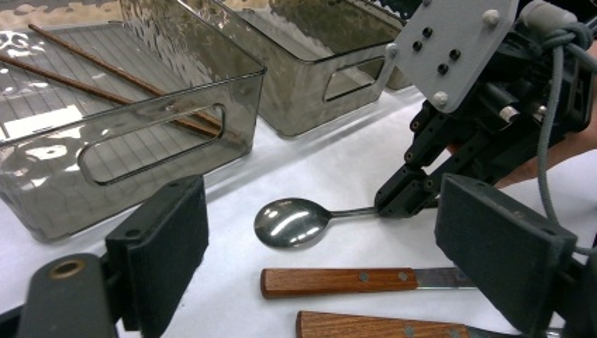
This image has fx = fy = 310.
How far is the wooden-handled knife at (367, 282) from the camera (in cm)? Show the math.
True size ≈ 1.3 cm
Edge pixels: (367, 270), (367, 292)
Size in the image = 292 - 270 = 22 px
Depth = focal length · true size / size in the image = 310 · 1.3 / 22 = 18.3 cm
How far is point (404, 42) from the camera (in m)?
0.161
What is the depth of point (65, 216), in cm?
16.3
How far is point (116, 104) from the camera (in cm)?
25.5
